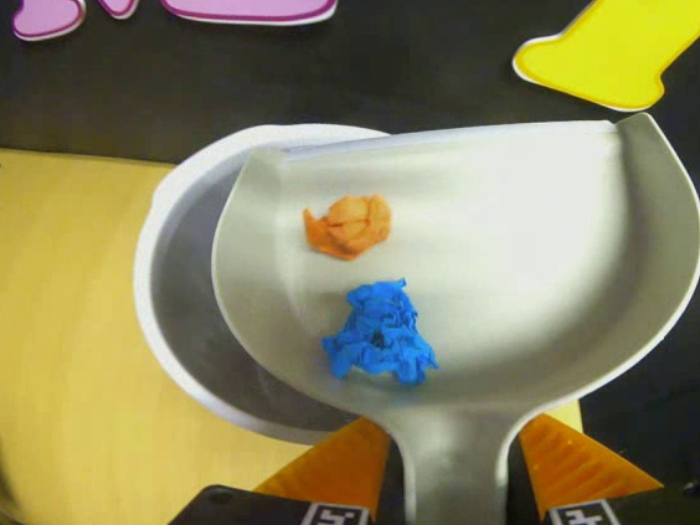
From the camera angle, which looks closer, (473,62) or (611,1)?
(611,1)

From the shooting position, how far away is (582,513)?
2.25 inches

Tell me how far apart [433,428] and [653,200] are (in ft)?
0.433

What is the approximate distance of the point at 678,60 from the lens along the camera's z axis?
0.559 feet

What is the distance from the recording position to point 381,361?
0.146 meters

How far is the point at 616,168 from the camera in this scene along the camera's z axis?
5.54 inches

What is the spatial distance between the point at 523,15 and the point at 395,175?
14.9 cm

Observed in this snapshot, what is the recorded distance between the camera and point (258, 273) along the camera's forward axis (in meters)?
0.172

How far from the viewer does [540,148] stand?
152 millimetres

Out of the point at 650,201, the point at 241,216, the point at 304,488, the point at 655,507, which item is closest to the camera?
the point at 655,507

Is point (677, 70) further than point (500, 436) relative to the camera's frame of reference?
Yes

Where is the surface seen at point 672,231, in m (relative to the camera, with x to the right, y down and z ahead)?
(0.119, -0.011, 0.112)

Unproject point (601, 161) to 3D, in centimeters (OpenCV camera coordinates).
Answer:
(10.9, -5.0, 14.3)

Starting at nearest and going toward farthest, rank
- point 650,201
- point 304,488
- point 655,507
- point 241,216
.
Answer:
1. point 655,507
2. point 304,488
3. point 650,201
4. point 241,216

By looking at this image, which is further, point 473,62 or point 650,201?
point 473,62

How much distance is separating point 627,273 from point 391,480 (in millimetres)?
121

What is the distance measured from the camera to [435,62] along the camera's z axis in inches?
9.30

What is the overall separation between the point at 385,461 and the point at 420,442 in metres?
0.013

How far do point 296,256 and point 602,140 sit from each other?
0.504 feet

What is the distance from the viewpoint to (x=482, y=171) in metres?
0.160

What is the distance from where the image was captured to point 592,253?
5.43 inches

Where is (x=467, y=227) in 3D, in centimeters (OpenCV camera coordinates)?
(4.9, -1.6, 16.0)
